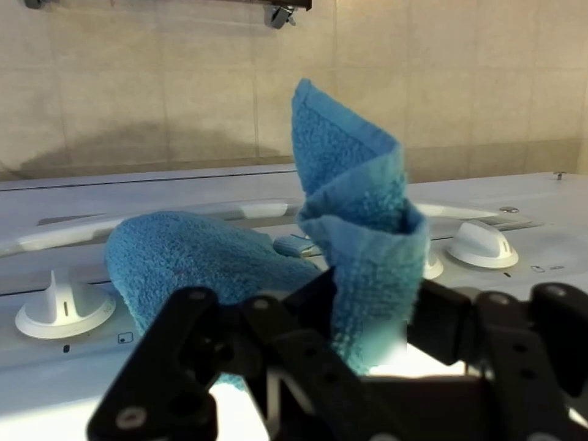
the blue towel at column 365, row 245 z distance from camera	13.4 centimetres.
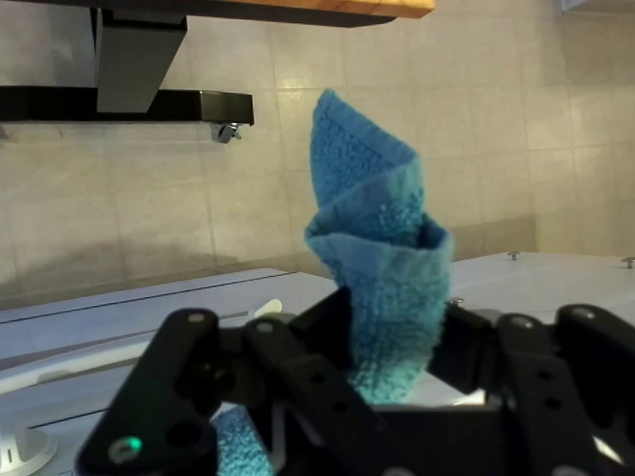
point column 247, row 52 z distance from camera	129.4 centimetres.
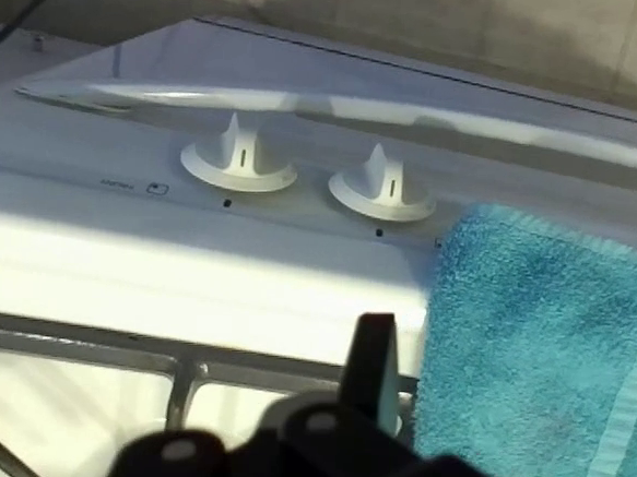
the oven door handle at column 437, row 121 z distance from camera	50.4 centimetres.
